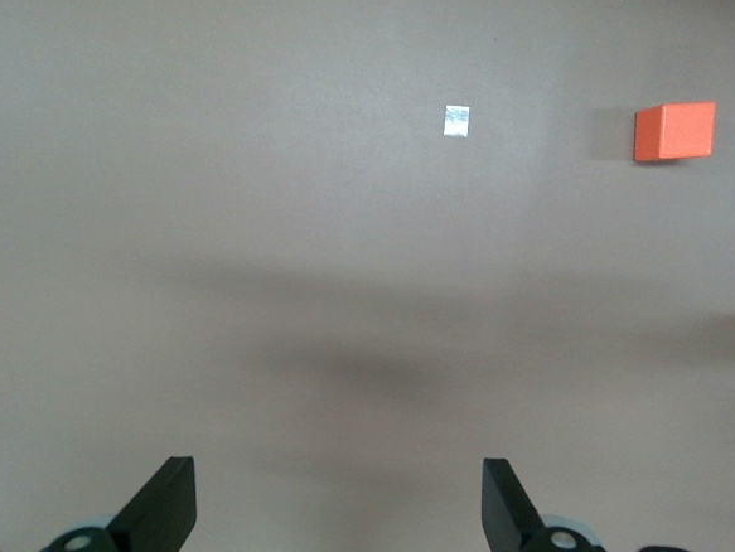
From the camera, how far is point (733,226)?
51.7 cm
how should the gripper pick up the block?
center the open fingers over it, line them up with two opposite sides, and close gently.
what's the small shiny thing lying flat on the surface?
it looks like a small silvery square, maybe a bit of foil or a sticker.
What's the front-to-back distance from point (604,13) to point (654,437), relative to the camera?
7.9 cm
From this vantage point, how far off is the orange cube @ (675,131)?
45.6 cm
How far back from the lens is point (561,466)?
56.9 cm
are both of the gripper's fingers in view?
yes, both are
